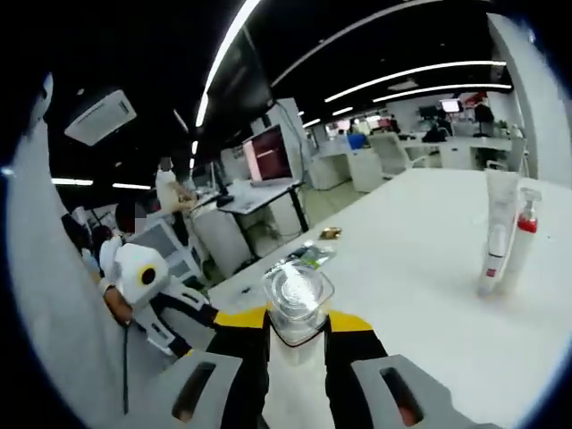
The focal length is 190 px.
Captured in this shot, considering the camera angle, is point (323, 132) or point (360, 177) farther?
point (323, 132)

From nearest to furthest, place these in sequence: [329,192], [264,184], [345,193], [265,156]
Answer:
[265,156], [264,184], [345,193], [329,192]

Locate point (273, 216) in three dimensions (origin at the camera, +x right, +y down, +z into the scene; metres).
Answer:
(-0.269, -0.079, 2.025)

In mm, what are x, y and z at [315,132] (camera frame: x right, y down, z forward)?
(522, -2672, 5062)

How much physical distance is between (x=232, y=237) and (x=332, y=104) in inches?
199.95

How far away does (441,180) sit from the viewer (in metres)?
0.632

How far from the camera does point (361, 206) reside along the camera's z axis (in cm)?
64.8

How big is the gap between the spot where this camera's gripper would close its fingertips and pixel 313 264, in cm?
29.5

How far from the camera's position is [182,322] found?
0.636 feet

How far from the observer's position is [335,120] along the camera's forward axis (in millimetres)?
4976

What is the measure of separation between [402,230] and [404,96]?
18.170ft

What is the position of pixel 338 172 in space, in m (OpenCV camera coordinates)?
(0.811, -1.031, 3.662)

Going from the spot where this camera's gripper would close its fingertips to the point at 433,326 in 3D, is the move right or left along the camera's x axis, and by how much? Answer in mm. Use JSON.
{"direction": "right", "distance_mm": 178}

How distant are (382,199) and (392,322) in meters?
0.513

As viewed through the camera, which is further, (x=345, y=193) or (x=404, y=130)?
(x=404, y=130)

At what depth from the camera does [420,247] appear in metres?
0.348

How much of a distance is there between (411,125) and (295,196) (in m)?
5.135

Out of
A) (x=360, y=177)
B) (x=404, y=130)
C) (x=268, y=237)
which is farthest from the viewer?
(x=404, y=130)

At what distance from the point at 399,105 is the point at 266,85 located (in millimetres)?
5468

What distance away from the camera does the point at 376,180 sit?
96.59 inches

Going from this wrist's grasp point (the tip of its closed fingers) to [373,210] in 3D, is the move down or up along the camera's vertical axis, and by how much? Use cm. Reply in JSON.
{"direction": "up", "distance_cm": 10.0}

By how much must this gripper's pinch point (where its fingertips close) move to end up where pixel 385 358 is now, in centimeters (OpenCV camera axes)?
(2.1, -0.5, -7.6)

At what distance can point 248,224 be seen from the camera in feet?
8.887

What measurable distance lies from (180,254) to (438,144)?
270.4cm

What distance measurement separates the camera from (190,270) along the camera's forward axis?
1176mm

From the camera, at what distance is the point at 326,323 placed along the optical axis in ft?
0.291

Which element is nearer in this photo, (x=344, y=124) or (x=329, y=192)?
(x=329, y=192)
